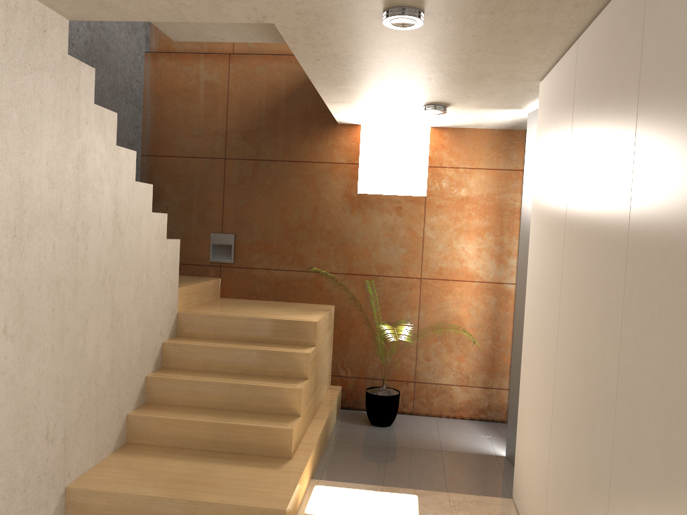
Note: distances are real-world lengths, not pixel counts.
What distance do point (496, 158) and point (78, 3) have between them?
11.5 feet

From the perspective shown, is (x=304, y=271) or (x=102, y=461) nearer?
(x=102, y=461)

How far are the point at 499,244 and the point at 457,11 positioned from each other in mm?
2919

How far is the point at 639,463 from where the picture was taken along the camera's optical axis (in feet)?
5.70

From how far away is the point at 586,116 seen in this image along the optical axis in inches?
98.1

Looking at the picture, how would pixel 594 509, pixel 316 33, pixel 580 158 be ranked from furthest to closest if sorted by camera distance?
pixel 316 33 > pixel 580 158 > pixel 594 509

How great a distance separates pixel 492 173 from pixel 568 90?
7.53 feet

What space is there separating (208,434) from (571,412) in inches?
85.4

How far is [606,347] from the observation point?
208 cm

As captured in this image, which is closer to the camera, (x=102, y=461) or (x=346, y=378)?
(x=102, y=461)

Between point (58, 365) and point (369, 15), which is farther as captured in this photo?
point (58, 365)

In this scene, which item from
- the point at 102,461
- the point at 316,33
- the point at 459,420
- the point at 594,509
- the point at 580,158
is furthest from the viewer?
the point at 459,420

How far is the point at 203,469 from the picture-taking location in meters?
3.35

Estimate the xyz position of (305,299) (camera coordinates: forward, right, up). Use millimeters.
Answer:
(5312, -338, -374)

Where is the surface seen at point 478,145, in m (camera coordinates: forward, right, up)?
(5.10, 1.16, 0.96)

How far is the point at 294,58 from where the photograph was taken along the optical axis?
524cm

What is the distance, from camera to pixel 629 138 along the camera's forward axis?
77.5 inches

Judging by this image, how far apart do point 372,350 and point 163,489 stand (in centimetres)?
252

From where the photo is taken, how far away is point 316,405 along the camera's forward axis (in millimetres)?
4518

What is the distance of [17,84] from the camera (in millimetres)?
2508

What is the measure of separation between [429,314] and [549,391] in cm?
238

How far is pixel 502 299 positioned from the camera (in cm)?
512

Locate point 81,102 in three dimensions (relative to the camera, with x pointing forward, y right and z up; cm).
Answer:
(299, -132, 78)
